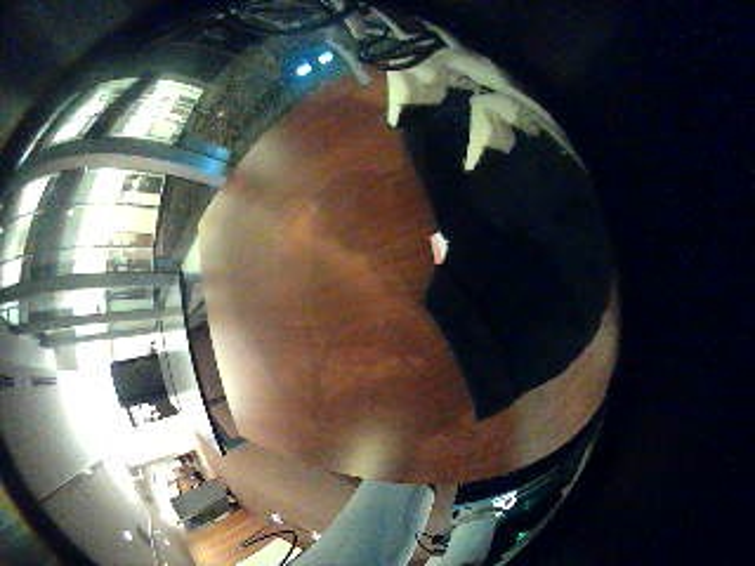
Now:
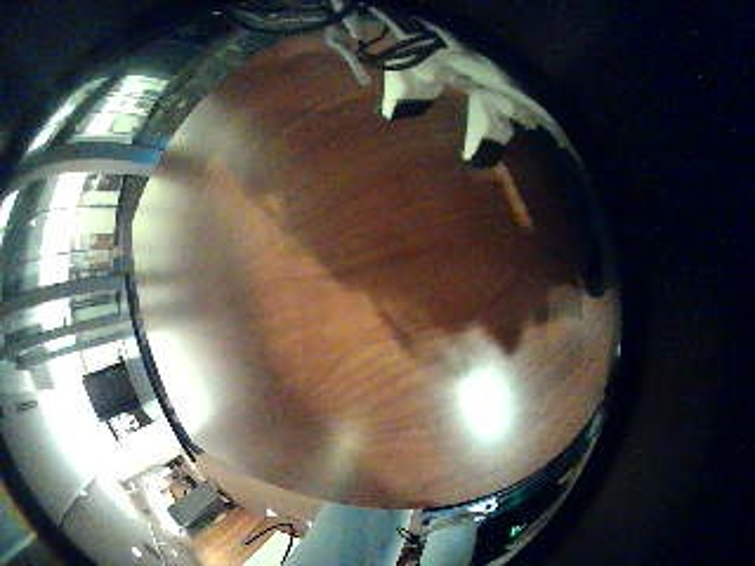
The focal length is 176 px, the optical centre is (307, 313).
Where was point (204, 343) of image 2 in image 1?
[300, 336]
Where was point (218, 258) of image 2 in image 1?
[330, 269]
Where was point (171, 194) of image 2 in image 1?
[263, 207]
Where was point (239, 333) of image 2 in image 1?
[345, 328]
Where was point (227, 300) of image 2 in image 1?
[337, 302]
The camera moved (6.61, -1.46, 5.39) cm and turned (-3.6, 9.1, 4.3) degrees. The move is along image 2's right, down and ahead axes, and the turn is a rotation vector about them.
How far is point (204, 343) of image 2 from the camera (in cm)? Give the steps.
In image 1: (300, 336)
Lens distortion: too large to triangulate
Estimated depth ≈ 16.9 cm
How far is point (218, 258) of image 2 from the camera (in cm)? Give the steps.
In image 1: (330, 269)
Lens distortion: too large to triangulate
Estimated depth ≈ 13.5 cm
